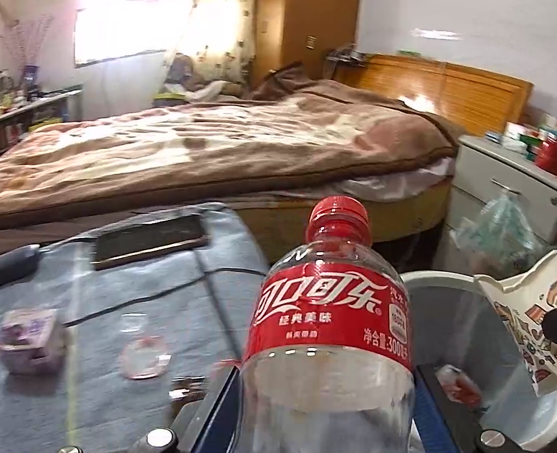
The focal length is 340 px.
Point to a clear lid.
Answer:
[146, 359]

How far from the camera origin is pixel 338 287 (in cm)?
10.0

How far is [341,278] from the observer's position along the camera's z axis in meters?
0.103

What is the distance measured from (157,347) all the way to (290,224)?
2.022 feet

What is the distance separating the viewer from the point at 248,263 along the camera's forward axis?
37.8cm

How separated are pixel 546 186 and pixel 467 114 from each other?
2.355 ft

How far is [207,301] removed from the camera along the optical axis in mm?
316

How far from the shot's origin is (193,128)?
4.456 feet

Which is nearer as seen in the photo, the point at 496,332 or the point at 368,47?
the point at 496,332

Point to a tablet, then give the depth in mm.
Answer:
(149, 244), 409 mm

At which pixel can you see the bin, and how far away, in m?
(439, 285), 0.360 m

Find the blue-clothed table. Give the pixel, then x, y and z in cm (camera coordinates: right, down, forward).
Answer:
(56, 400), at (-19.5, 13.2, 21.1)

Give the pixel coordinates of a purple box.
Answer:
[31,340]

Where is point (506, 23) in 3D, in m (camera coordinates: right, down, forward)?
(0.932, -0.966, 1.040)

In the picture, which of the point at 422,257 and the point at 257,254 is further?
the point at 422,257

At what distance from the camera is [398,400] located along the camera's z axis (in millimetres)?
83

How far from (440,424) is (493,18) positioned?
5.623 feet

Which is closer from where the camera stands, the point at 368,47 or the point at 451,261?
the point at 451,261

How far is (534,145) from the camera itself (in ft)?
2.369

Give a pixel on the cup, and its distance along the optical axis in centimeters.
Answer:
(521, 309), 16.3 centimeters

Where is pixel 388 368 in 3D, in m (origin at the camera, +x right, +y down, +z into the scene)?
(0.031, 0.040, 0.085)

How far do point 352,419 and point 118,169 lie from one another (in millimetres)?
962

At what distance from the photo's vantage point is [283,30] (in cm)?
196.1
